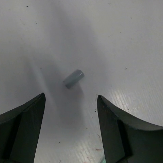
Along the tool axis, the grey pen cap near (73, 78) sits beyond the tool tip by 5 centimeters.
